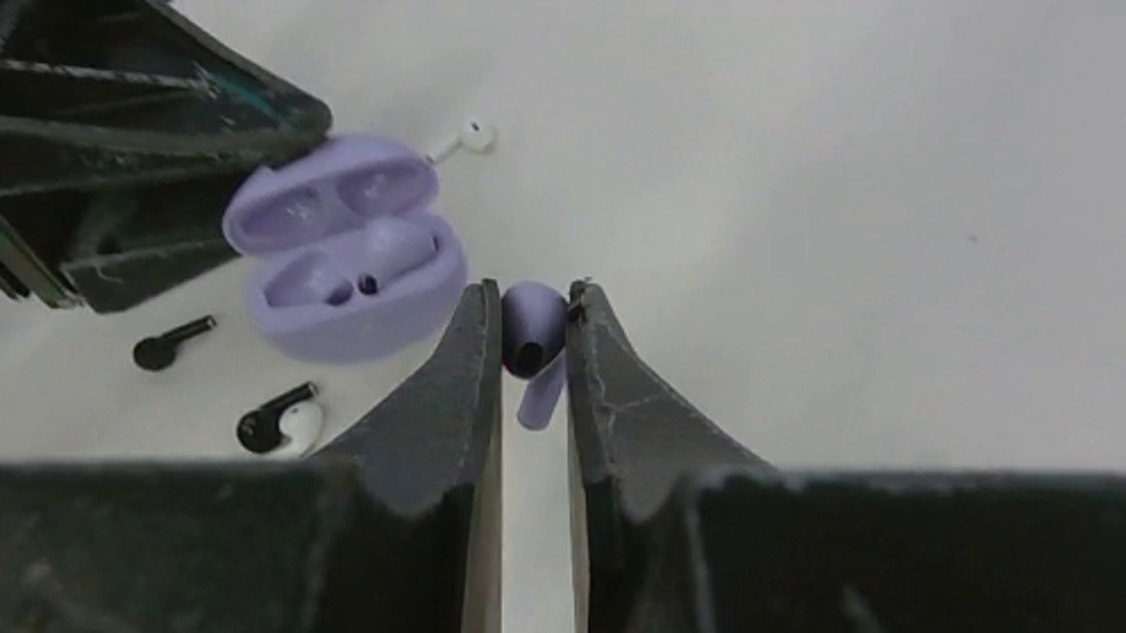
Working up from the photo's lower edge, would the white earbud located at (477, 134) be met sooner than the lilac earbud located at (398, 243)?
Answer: no
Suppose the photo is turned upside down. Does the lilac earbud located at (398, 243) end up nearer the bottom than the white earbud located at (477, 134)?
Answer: no
